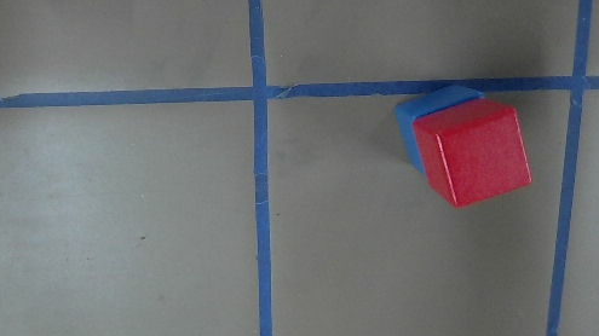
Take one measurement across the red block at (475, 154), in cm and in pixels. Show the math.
Physical span ≈ 6.0 cm
Edge pixels: (459, 105), (489, 197)
Apparent span = √((489 - 459)² + (197 - 105)²) = 97 px
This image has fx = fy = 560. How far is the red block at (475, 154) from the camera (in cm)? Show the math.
Distance from the camera = focal length × physical span / apparent span = 560 × 6.0 / 97 = 34.6 cm
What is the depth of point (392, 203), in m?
0.431
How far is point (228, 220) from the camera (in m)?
0.431
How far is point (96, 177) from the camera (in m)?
0.419
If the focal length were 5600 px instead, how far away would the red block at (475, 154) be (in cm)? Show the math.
Distance from the camera = focal length × physical span / apparent span = 5600 × 6.0 / 97 = 346.4 cm
